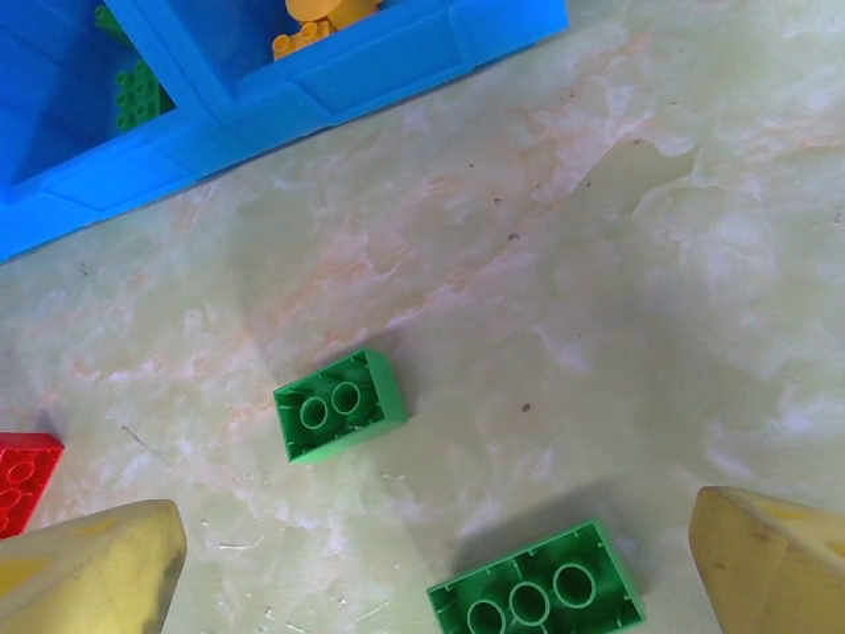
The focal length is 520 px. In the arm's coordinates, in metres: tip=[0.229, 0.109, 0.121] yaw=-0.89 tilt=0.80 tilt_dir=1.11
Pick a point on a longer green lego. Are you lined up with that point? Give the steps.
Longer green lego: pixel (538, 602)
Where the gripper would land if lowered straight down: (552, 488)
Gap right in the picture: about -0.005 m
Gap up in the picture: about -0.036 m
Picture right, in the arm's axes = (cos(yaw), sin(yaw)) = (cos(-0.89), sin(-0.89)) = (0.629, -0.777)
Picture up, in the arm's axes = (-sin(yaw), cos(yaw)) = (0.777, 0.629)
Move = gap right * picture right + gap up * picture up = -0.005 * (0.629, -0.777) + (-0.036) * (0.777, 0.629) = (-0.031, -0.019) m
Target = tip + move = (0.229, 0.109) + (-0.031, -0.019) = (0.198, 0.090) m
Distance to move = sqrt((-0.031)^2 + (-0.019)^2) = 0.036 m
Lined up (within 0.02 m)? 0.036 >= 0.02, so no
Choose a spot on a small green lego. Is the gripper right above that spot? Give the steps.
Small green lego: pixel (339, 403)
Where the gripper would land if lowered straight down: (552, 488)
Gap right in the picture: about -0.079 m
Gap up in the picture: about 0.034 m
Picture right, in the arm's axes = (cos(yaw), sin(yaw)) = (cos(-0.89), sin(-0.89)) = (0.629, -0.777)
Picture up, in the arm's axes = (-sin(yaw), cos(yaw)) = (0.777, 0.629)
Move = gap right * picture right + gap up * picture up = -0.079 * (0.629, -0.777) + 0.034 * (0.777, 0.629) = (-0.023, 0.083) m
Target = tip + move = (0.229, 0.109) + (-0.023, 0.083) = (0.206, 0.192) m
Distance to move = sqrt((-0.023)^2 + 0.083^2) = 0.086 m
Lined up (within 0.02 m)? 0.086 >= 0.02, so no
